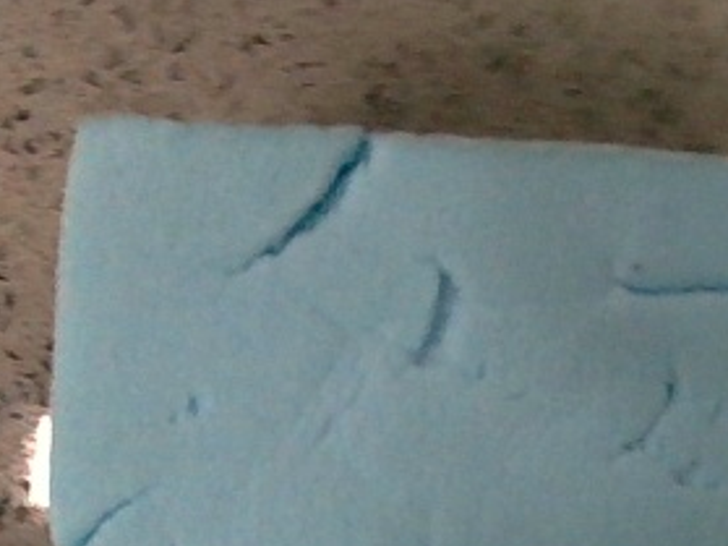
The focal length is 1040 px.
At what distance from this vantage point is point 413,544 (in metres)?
0.057

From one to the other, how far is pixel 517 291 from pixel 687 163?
1.2 centimetres

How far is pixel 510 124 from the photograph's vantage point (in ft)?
0.371

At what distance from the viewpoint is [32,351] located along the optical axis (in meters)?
0.118

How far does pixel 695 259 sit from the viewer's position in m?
0.057

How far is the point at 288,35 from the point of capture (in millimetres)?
115

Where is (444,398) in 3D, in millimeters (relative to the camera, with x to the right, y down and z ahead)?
(4, 7, 57)

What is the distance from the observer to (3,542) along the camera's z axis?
118 mm

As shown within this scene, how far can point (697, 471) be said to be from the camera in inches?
2.22

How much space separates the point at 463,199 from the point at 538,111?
59 mm

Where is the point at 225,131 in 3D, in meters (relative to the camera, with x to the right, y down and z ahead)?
(-0.008, -0.008, 0.060)

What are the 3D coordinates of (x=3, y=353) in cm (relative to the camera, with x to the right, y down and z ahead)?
(-4.1, 0.9, 11.8)

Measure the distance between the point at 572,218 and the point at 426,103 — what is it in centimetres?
5.9

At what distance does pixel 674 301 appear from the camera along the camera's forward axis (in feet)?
0.185

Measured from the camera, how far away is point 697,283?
56mm

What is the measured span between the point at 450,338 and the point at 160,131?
20 millimetres
